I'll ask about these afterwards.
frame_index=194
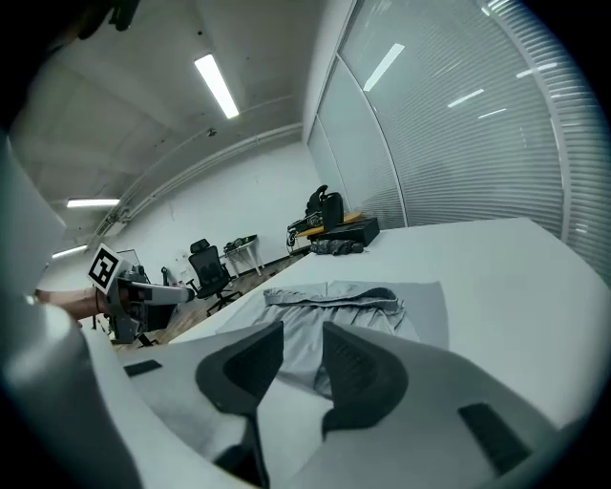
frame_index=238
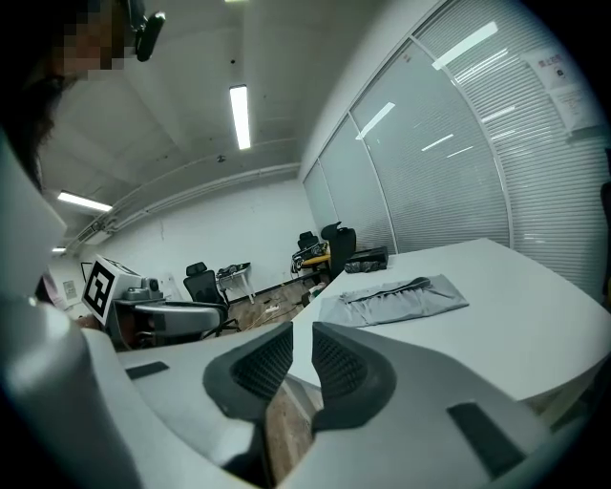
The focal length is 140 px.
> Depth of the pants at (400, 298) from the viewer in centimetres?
43cm
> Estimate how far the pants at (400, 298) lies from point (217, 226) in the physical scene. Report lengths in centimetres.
354cm
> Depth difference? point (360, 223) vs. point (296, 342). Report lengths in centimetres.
154cm
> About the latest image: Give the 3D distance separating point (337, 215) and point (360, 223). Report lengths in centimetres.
59cm
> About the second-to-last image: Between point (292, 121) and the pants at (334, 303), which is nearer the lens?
the pants at (334, 303)
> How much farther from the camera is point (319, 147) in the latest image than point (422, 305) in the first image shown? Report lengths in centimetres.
198cm
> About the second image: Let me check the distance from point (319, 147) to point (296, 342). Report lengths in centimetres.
271cm
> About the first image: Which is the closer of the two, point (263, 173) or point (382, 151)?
point (382, 151)
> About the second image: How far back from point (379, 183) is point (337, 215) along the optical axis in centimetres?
104cm
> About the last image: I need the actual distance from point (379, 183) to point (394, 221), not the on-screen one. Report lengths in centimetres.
44cm
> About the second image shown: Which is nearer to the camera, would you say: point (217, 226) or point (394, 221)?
point (394, 221)
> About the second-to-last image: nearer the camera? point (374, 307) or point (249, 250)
point (374, 307)
